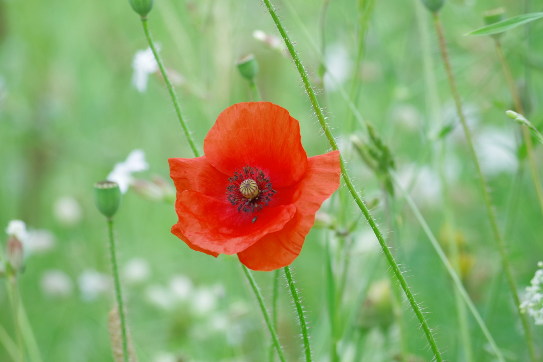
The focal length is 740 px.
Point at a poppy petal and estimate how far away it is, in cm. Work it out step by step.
Pixel: (225, 222)
Endpoints: (178, 220), (283, 226)
Apparent size = √((283 - 178)² + (226 - 220)²) = 105 px
Real size ≈ 4.0 cm
Distance = focal length × real size / apparent size = 740 × 4.0 / 105 = 28.2 cm
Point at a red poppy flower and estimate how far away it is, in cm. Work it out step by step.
Pixel: (251, 188)
Endpoints: (207, 253), (297, 121)
Apparent size = √((297 - 207)² + (253 - 121)²) = 160 px
Real size ≈ 6.3 cm
Distance = focal length × real size / apparent size = 740 × 6.3 / 160 = 29.1 cm
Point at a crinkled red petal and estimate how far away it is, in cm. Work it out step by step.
Pixel: (303, 218)
Endpoints: (259, 269), (339, 152)
Apparent size = √((339 - 259)² + (269 - 152)²) = 142 px
Real size ≈ 5.1 cm
Distance = focal length × real size / apparent size = 740 × 5.1 / 142 = 26.6 cm
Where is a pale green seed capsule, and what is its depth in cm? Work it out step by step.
Pixel: (107, 197)
Endpoints: (105, 181), (110, 217)
Apparent size = √((110 - 105)² + (217 - 181)²) = 36 px
Real size ≈ 1.6 cm
Distance = focal length × real size / apparent size = 740 × 1.6 / 36 = 32.9 cm
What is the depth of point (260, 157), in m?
0.307
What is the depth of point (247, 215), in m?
0.313
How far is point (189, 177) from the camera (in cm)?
29.8
